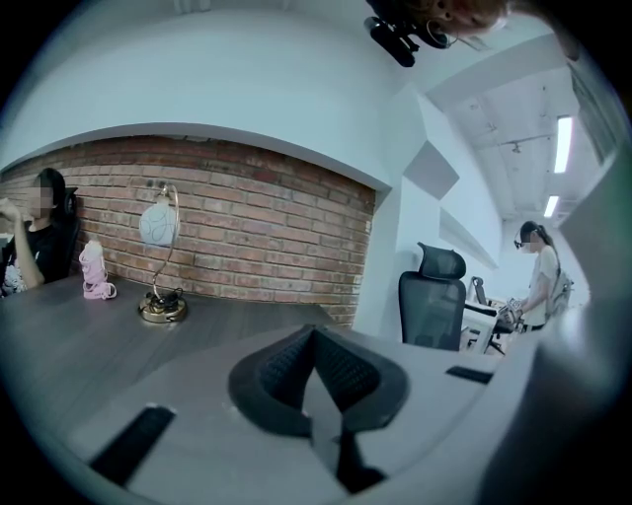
camera depth of the surface at (322, 265) (centimetres):
72.7
measured depth of the surface at (378, 284) (centimetres):
70.6
camera depth of the surface at (393, 279) (centimetres):
64.9
excess range of the surface at (337, 234) relative to the surface at (197, 239) (centimetres):
22.4
distance from the surface at (393, 279) to the surface at (211, 130) (centimetres):
100.0
point-to-point distance the surface at (378, 284)–the surface at (322, 265) (centimetres):
30.0
